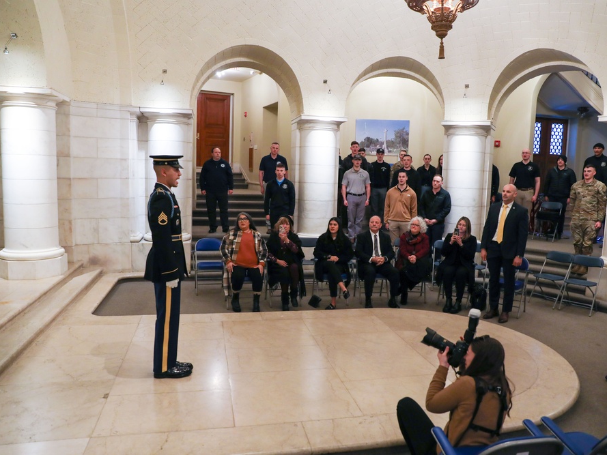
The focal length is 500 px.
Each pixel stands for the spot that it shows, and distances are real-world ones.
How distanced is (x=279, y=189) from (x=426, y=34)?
3.40 metres

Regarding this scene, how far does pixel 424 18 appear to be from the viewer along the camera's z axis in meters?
7.88

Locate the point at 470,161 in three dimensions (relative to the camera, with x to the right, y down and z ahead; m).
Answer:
(2.67, -1.06, 8.08)

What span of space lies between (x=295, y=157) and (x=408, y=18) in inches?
110

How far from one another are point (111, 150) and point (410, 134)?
6.67 m

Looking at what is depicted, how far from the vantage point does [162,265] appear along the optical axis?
142 inches

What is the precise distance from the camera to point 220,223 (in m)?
9.51

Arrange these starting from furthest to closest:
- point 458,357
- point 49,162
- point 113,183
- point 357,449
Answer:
point 113,183
point 49,162
point 357,449
point 458,357

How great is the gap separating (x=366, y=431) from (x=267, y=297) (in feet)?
12.0

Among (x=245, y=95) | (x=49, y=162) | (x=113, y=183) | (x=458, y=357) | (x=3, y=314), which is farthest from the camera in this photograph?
(x=245, y=95)

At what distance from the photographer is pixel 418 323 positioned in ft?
17.7

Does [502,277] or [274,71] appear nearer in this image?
[502,277]

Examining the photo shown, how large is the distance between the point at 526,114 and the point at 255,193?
6229mm

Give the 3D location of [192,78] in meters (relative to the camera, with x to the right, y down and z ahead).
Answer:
(-1.59, -2.13, 7.22)

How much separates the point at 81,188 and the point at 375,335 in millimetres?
4534

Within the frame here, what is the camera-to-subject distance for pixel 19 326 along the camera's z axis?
15.0ft

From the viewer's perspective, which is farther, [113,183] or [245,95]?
[245,95]

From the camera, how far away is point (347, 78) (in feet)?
25.9

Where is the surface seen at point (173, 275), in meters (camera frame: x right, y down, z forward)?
(-0.94, 0.34, 3.63)

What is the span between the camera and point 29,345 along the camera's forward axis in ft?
14.2

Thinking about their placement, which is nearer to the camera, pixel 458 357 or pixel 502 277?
pixel 458 357

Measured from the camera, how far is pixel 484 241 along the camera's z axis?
6.00 meters

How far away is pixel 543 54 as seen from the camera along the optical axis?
7.63m
